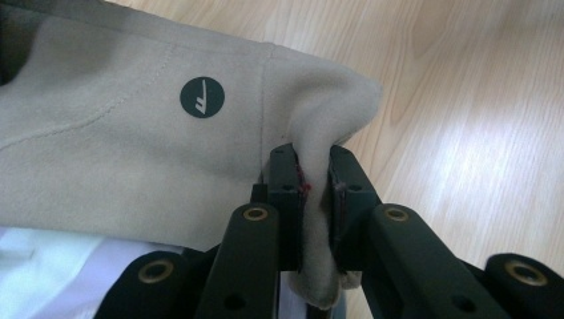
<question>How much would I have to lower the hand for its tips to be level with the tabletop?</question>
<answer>10.3 centimetres</answer>
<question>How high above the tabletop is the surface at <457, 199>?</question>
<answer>0.0 centimetres</answer>
